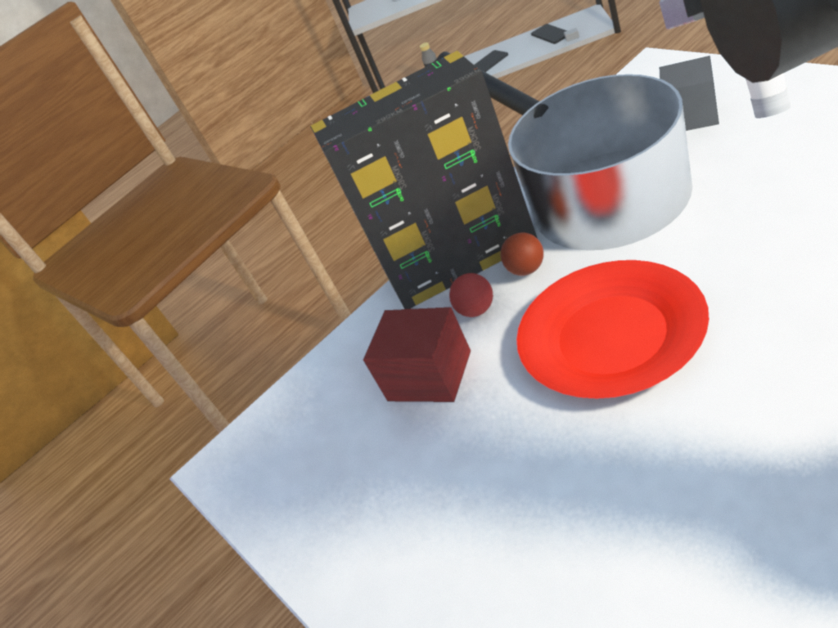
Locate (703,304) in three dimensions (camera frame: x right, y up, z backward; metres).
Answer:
(0.239, 0.008, -0.666)

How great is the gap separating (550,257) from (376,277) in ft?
4.124

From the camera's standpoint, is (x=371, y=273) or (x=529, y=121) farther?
(x=371, y=273)

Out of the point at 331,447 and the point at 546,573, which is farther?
the point at 331,447

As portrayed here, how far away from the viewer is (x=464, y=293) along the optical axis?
75.2 cm

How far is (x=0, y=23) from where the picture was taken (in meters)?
2.829

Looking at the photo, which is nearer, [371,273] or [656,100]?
[656,100]

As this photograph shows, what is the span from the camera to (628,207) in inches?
29.36

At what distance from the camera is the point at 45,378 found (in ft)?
6.445

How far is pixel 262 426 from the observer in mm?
776

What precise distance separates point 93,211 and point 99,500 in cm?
149.5

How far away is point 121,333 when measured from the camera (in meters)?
2.057

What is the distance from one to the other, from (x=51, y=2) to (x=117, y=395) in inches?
67.43

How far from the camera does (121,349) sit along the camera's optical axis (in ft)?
6.794

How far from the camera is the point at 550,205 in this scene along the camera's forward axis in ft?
2.534

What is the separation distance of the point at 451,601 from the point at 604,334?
0.874 feet

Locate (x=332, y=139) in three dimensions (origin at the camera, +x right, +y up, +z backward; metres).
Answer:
(-0.077, 0.156, -0.708)

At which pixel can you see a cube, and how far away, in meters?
(694, 91), 0.840 meters

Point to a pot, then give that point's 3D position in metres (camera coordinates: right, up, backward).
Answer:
[597,141], at (0.199, 0.192, -0.882)
